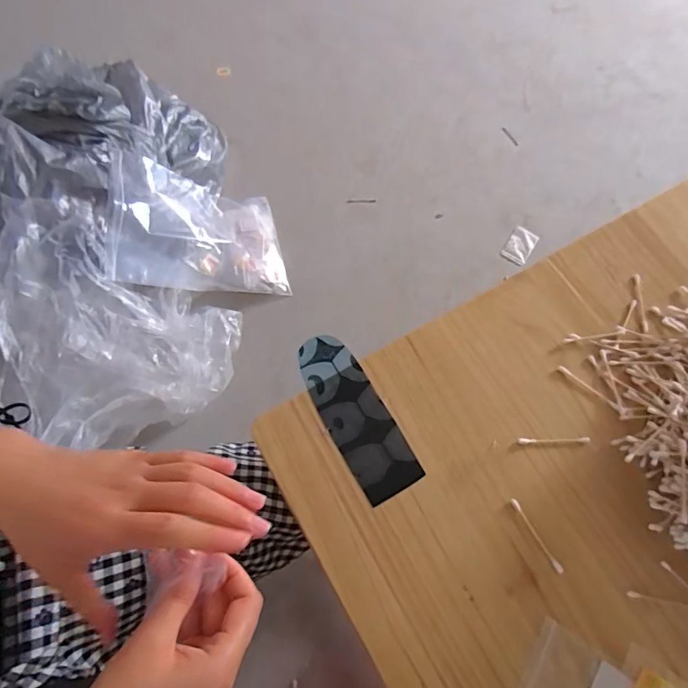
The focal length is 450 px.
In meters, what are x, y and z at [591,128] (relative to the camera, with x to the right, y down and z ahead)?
(0.690, -0.600, 1.257)

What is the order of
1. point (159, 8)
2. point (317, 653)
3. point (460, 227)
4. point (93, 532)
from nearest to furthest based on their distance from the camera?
1. point (93, 532)
2. point (317, 653)
3. point (460, 227)
4. point (159, 8)

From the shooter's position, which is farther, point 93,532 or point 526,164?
point 526,164

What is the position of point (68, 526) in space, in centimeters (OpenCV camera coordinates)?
(-15.5, 10.3, 25.2)

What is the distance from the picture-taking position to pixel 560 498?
422 millimetres

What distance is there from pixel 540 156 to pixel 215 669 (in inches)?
51.98

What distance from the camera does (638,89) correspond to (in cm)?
130.2

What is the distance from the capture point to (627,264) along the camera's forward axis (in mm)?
518

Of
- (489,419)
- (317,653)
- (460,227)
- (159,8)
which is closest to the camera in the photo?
(489,419)

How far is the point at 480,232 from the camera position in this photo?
3.620 ft

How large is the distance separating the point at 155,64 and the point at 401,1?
2.526 ft

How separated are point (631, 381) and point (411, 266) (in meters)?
0.652

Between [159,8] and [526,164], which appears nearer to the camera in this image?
[526,164]

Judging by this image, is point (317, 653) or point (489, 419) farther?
point (317, 653)

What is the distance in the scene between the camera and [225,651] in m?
0.262

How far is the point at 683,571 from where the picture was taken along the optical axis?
1.310 feet

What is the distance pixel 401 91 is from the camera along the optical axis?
4.007 feet

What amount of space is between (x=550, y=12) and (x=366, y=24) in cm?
55.4

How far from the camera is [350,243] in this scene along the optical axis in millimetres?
1091

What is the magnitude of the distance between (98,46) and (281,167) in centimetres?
67.9

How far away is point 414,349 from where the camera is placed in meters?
0.468

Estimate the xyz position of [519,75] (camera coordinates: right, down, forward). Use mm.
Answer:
(485, -741, 1247)

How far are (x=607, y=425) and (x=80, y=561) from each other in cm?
45.8
